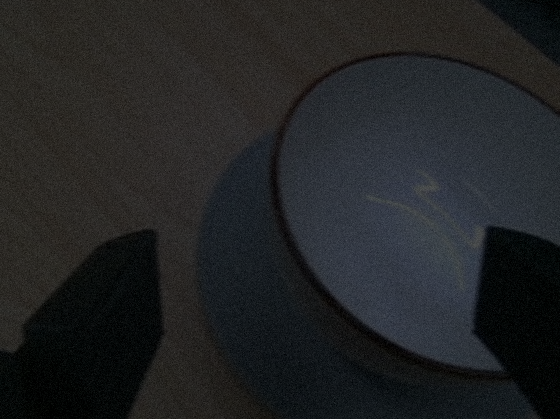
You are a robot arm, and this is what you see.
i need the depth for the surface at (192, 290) 7.5 inches.
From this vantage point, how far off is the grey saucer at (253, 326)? 7.2 inches.
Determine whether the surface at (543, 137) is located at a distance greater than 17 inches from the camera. No.
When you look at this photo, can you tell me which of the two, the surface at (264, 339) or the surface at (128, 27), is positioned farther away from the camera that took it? The surface at (128, 27).
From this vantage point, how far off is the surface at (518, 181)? 6.8 inches.
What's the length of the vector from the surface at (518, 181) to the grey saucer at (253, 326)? 4.3 inches.
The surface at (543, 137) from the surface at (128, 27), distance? 8.1 inches.
